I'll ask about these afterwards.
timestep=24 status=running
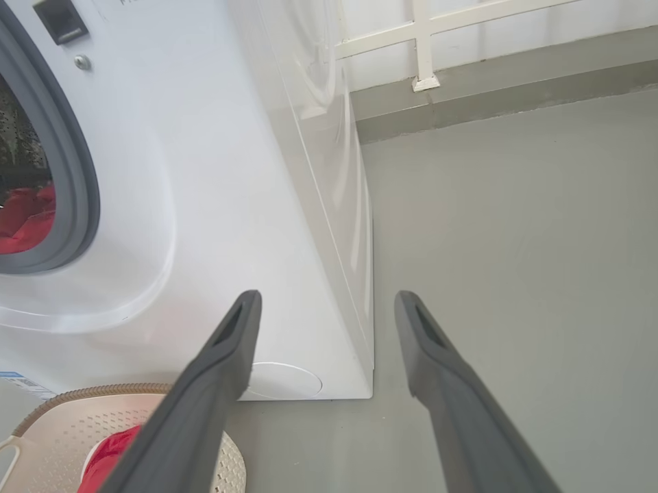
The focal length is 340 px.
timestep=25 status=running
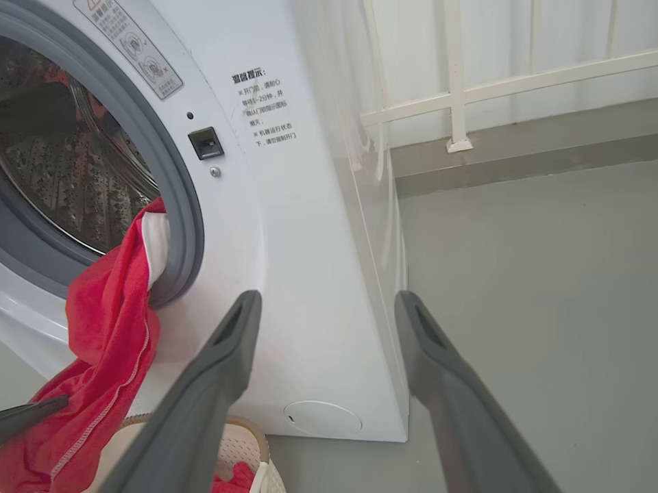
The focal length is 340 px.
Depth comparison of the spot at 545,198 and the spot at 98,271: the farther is the spot at 545,198.
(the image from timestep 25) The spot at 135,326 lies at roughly 0.32 meters from the camera.
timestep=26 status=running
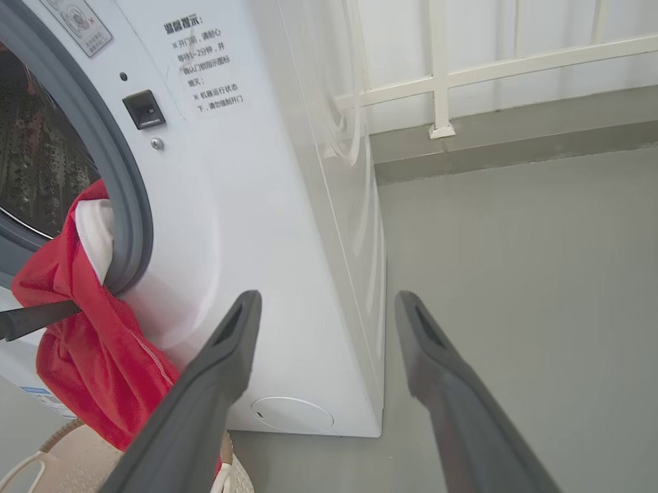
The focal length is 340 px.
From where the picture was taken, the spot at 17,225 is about 0.40 meters away.
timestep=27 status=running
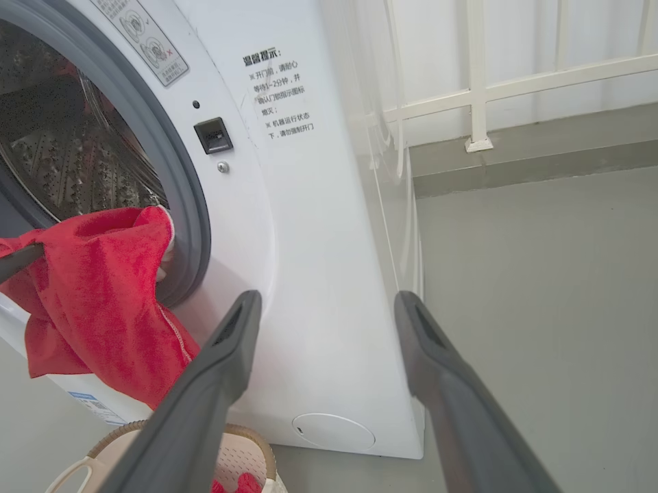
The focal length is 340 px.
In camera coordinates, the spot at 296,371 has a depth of 0.34 meters.
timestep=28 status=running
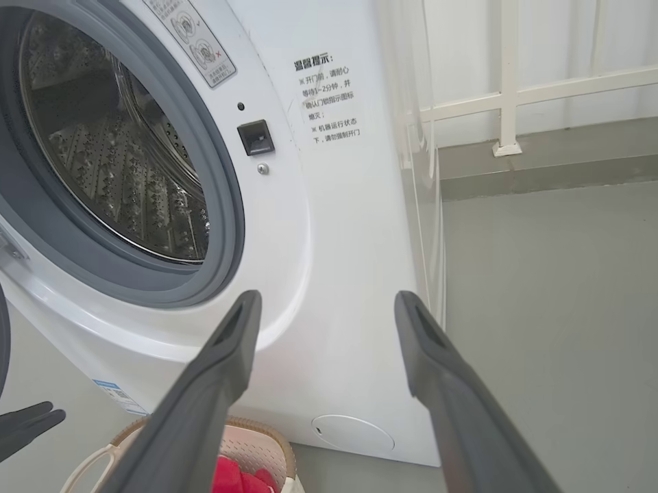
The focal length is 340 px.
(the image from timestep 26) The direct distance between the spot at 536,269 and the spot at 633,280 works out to 0.14 meters.
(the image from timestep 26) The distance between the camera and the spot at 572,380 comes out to 0.45 meters.
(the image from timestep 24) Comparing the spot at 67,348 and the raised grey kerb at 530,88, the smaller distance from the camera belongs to the spot at 67,348.
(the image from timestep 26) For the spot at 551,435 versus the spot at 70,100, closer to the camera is the spot at 70,100.
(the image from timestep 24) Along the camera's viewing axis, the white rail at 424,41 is 0.82 meters out.
